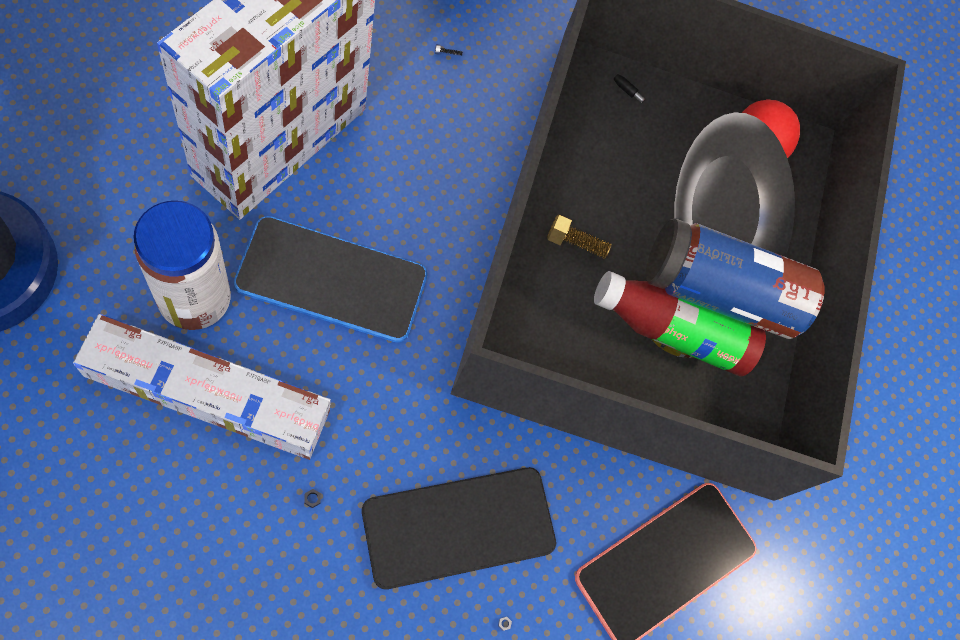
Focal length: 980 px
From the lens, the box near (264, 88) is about 72.6cm away.
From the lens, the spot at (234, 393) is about 77.6cm away.
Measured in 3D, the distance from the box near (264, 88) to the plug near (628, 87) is 39.3cm.
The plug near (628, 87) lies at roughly 96.5cm from the camera.
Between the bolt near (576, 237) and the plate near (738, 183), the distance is 15.3cm.
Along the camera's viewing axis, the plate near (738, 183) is 88.0cm out.
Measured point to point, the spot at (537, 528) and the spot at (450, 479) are 8.3cm apart.
